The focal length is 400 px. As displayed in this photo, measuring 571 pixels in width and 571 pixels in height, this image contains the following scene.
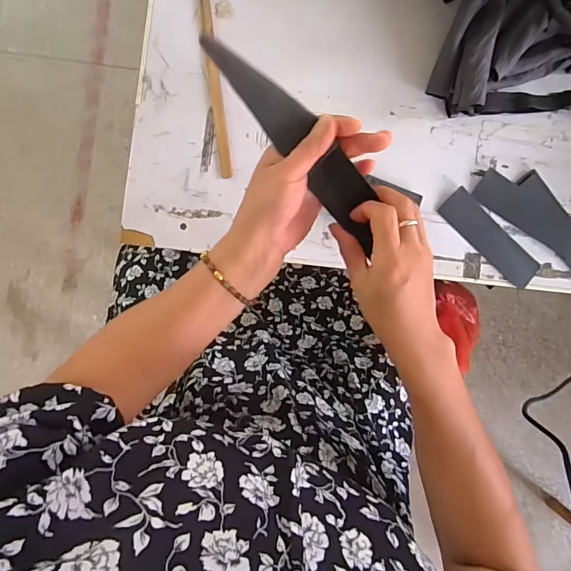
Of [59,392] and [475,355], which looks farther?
[475,355]

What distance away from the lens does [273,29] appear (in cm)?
47.5

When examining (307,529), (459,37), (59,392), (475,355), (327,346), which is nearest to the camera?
(307,529)

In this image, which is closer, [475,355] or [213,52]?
[213,52]

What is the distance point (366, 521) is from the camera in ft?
0.965

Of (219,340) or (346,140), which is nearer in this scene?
(346,140)

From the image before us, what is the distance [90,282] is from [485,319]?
4.198ft

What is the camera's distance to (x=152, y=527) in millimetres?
237

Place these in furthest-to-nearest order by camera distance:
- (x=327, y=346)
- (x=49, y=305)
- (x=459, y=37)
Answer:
1. (x=49, y=305)
2. (x=327, y=346)
3. (x=459, y=37)

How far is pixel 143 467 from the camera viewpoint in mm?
271

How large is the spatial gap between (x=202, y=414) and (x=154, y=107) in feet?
1.159

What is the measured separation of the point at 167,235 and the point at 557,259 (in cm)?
49.8

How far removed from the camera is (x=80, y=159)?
1197 mm

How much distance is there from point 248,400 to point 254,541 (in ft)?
0.581

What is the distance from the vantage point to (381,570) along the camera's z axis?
0.268m

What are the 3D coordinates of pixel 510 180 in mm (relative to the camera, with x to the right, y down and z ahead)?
(288, -137, 508)

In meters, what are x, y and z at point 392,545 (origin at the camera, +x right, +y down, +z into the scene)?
(0.071, 0.172, 0.288)

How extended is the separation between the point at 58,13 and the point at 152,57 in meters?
1.080

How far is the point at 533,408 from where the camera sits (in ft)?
4.450

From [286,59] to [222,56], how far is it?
0.615ft

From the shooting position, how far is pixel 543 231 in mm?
522

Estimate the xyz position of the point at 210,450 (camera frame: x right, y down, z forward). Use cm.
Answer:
(-5.3, 11.3, 29.0)

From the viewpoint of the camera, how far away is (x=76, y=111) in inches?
46.42
